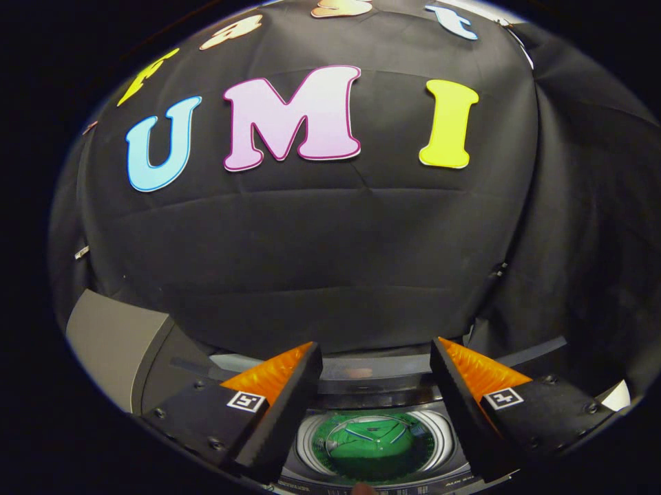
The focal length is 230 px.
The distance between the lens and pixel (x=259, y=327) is 31.9 inches.
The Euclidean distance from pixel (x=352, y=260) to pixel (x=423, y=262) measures 8.8 inches.
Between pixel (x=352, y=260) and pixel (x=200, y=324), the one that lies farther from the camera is pixel (x=200, y=324).
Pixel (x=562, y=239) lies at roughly 15.9 inches from the camera.
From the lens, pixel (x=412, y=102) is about 17.2 inches away.
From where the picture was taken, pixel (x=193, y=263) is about 26.4 inches away.
